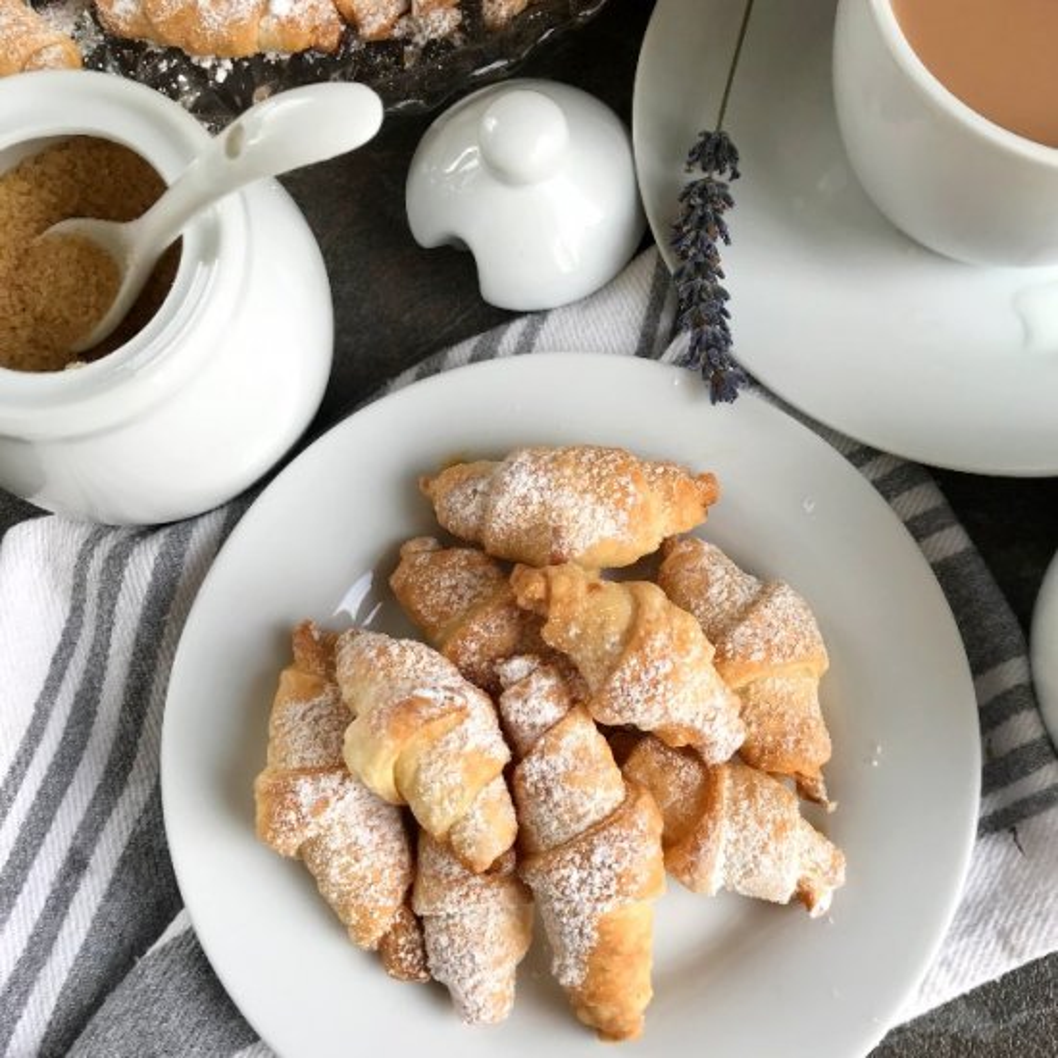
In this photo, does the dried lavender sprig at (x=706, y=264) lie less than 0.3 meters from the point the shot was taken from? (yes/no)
no
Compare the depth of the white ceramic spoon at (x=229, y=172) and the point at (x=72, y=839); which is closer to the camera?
The nearer one is the white ceramic spoon at (x=229, y=172).
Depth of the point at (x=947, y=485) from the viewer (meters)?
Roughly 0.614 meters from the viewpoint.
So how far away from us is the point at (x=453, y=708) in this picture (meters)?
0.544 meters.
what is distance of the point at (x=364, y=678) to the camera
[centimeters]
About 55.1 centimeters from the camera.
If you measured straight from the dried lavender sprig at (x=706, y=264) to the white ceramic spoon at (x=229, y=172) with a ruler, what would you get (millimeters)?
Best guess: 131 millimeters.
